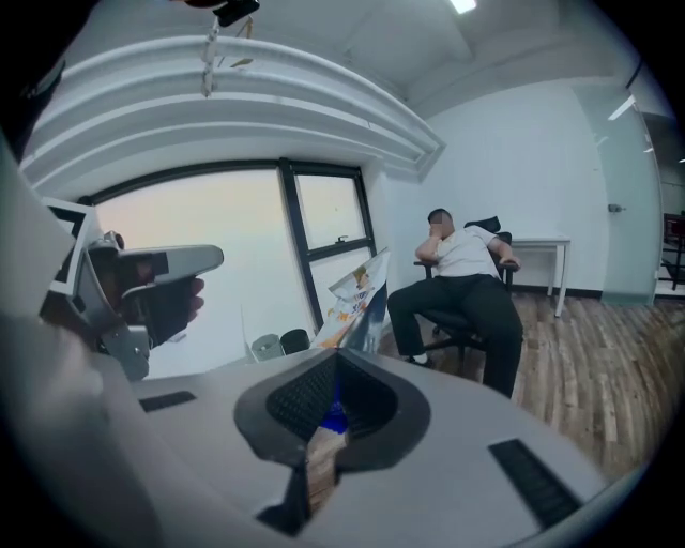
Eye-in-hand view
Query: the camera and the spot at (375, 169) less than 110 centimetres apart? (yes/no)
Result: no
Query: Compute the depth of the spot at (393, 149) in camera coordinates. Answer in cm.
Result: roughly 165.2 centimetres
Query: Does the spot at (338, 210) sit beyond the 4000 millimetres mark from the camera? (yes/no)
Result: no
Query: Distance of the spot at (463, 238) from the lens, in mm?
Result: roughly 1016 millimetres
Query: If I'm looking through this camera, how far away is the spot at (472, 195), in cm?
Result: roughly 154.3 centimetres
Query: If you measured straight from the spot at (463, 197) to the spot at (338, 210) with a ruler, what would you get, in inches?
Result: roughly 62.8 inches
